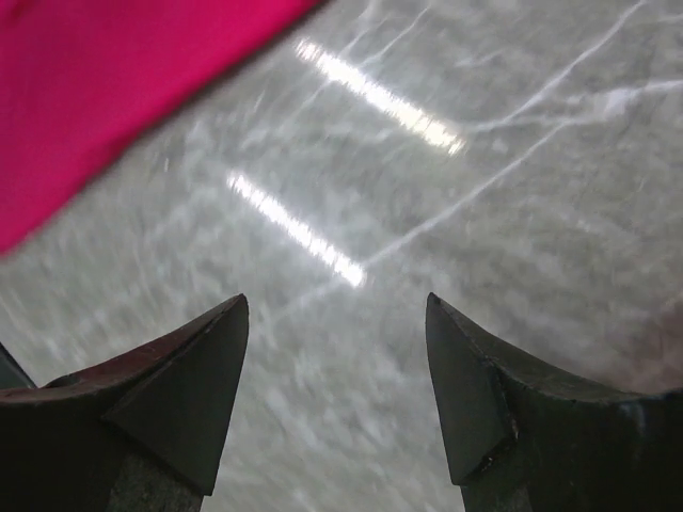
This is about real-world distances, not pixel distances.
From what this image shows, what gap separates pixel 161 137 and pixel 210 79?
0.059 meters

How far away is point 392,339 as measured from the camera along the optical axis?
9.93 inches

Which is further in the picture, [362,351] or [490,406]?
[362,351]

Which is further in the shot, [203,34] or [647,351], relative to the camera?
[203,34]

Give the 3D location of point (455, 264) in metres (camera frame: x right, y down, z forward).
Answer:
(0.059, 0.006, 0.235)

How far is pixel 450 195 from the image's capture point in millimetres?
234

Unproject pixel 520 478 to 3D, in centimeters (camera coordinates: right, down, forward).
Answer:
(2.7, 3.6, 6.7)

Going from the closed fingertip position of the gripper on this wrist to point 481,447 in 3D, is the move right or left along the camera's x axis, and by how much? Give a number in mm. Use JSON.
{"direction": "right", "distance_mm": 32}

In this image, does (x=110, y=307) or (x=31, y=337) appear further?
(x=31, y=337)

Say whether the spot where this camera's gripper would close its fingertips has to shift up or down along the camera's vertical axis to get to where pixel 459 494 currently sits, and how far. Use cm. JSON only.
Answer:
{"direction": "down", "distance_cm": 4.0}

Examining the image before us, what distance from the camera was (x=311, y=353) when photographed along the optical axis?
10.76 inches

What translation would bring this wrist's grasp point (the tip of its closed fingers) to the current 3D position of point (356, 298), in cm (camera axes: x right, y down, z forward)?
(1.0, 0.9, 10.9)

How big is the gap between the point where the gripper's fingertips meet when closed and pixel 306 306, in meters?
0.126

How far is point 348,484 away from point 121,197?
269mm

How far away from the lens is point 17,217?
0.370m

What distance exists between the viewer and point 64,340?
1.194 ft

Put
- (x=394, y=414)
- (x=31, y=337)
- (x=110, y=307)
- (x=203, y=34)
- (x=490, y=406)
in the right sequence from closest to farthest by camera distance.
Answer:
1. (x=490, y=406)
2. (x=394, y=414)
3. (x=203, y=34)
4. (x=110, y=307)
5. (x=31, y=337)

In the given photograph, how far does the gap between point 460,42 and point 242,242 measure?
0.181 metres

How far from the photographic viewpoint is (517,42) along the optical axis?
215 millimetres

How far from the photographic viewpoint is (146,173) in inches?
12.37

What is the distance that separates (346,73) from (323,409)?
0.211m

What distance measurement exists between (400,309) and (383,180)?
0.252ft

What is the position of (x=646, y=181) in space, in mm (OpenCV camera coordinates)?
(142, -35, 199)

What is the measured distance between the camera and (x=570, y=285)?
215 millimetres

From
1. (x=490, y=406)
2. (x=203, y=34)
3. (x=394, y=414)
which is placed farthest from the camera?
(x=203, y=34)

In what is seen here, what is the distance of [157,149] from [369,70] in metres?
0.169

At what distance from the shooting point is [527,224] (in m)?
0.220
